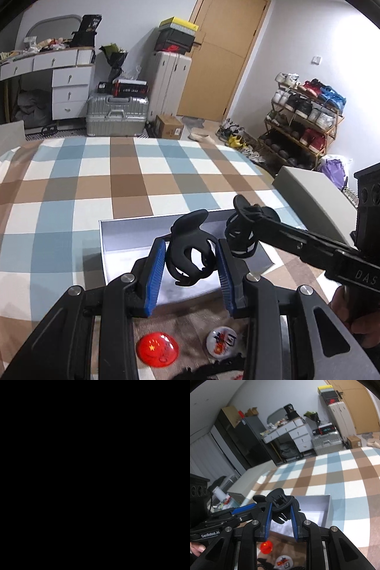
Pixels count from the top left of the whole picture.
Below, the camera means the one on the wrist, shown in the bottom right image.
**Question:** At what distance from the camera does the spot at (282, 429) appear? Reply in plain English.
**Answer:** 1.52 meters from the camera.

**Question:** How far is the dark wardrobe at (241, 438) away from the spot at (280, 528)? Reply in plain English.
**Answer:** Just about 2.37 meters.

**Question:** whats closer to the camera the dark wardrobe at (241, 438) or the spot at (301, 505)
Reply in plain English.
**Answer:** Looks like the spot at (301, 505).

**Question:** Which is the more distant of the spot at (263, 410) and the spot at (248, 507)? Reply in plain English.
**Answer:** I'd go with the spot at (263, 410).

